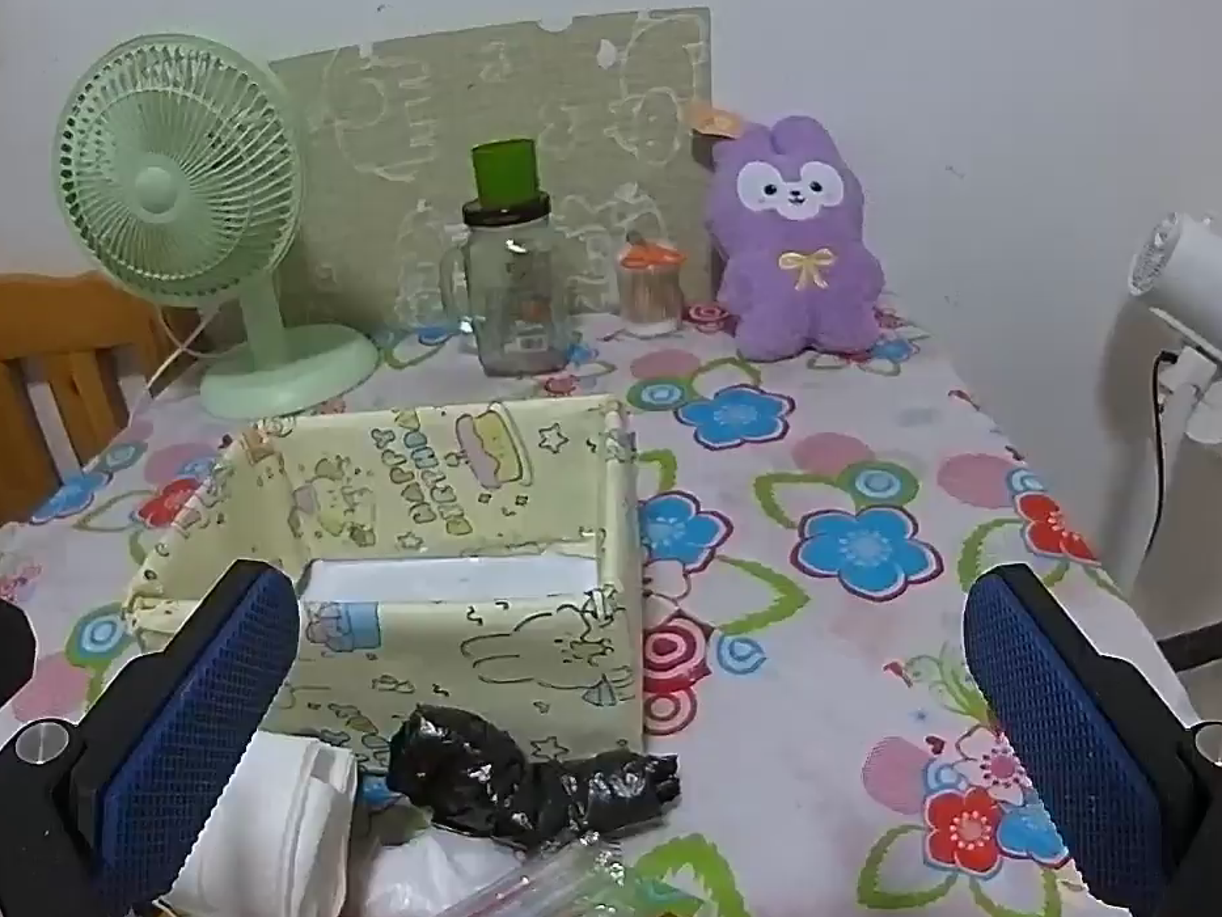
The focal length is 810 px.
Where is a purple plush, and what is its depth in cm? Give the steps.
Pixel: (783, 202)
Edge pixels: (720, 250), (860, 229)
Size in the image = sqrt((860 - 720)^2 + (250 - 229)^2) = 142 px
Actual size: about 11.9 cm
Depth = focal length * actual size / size in the image = 810 * 11.9 / 142 = 67.9 cm
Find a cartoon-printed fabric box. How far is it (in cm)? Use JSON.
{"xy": [521, 633], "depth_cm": 25.3}
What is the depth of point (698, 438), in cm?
54.3
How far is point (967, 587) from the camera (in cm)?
36.9
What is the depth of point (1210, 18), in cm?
66.9
